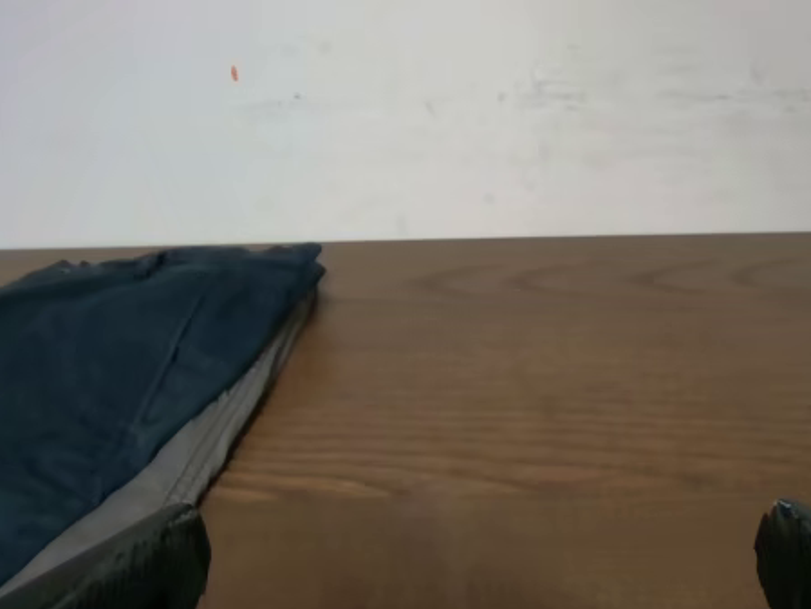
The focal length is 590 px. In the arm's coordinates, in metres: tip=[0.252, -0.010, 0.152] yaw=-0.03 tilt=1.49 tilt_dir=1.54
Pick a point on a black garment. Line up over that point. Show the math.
Black garment: pixel (69, 364)
Spot straight below the gripper: below the picture
Gap right in the picture ~ -0.239 m
Gap up in the picture ~ 0.214 m
Picture right, in the arm's axes = (cos(yaw), sin(yaw)) = (cos(-0.03), sin(-0.03)) = (1.000, -0.030)
Picture up, in the arm's axes = (-sin(yaw), cos(yaw)) = (0.030, 1.000)
Move = gap right * picture right + gap up * picture up = -0.239 * (1.000, -0.030) + 0.214 * (0.030, 1.000) = (-0.233, 0.221) m
Goal = tip + move = (0.252, -0.010) + (-0.233, 0.221) = (0.019, 0.211) m
Distance to move = sqrt((-0.233)**2 + 0.221**2) = 0.321 m
Lined up already (within 0.02 m)? 0.321 >= 0.02, so no
